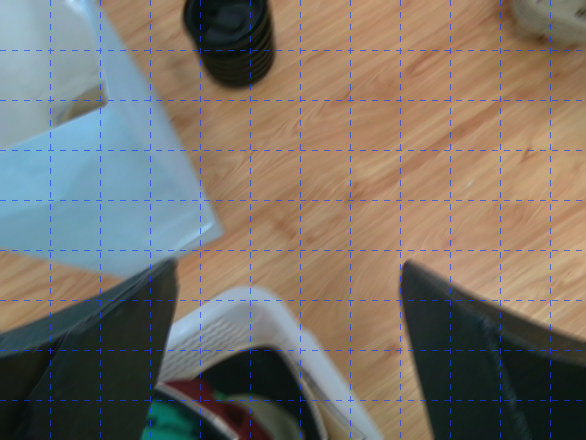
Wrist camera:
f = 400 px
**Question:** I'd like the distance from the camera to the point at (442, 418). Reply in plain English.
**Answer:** It's about 10.8 centimetres away.

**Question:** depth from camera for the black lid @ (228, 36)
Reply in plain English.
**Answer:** Maybe 40.9 centimetres.

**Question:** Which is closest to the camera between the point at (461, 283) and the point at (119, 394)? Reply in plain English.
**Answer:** That's the point at (119, 394).

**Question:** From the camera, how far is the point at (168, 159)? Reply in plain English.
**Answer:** Depth: 29.5 centimetres.

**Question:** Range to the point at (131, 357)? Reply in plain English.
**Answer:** It's about 10.6 centimetres away.

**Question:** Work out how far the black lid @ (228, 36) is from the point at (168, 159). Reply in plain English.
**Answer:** About 18.6 centimetres apart.

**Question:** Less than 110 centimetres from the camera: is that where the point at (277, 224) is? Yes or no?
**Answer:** Yes.

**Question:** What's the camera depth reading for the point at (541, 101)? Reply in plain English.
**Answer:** 45.8 centimetres.

